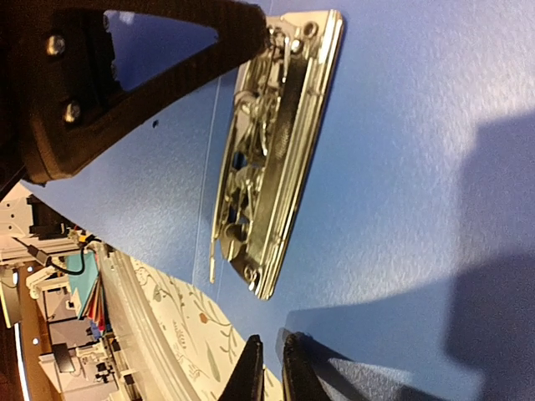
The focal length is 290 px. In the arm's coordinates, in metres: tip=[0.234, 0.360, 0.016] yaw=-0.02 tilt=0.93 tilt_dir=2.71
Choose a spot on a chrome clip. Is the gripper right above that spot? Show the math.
Chrome clip: at (282, 83)
Going straight down, the gripper lands at: (286, 339)
Gap right in the picture ≈ 0.003 m
Gap up in the picture ≈ 0.088 m
Picture right, in the arm's axes = (cos(yaw), sin(yaw)) = (cos(-0.02), sin(-0.02)) = (1.000, -0.020)
Picture up, in the arm's axes = (-sin(yaw), cos(yaw)) = (0.020, 1.000)
Move = gap right * picture right + gap up * picture up = 0.003 * (1.000, -0.020) + 0.088 * (0.020, 1.000) = (0.005, 0.088) m
Goal = tip + move = (0.234, 0.360) + (0.005, 0.088) = (0.239, 0.448) m
Distance to move = sqrt(0.005^2 + 0.088^2) = 0.088 m
Lined up (within 0.02 m)? 0.088 >= 0.02, so no
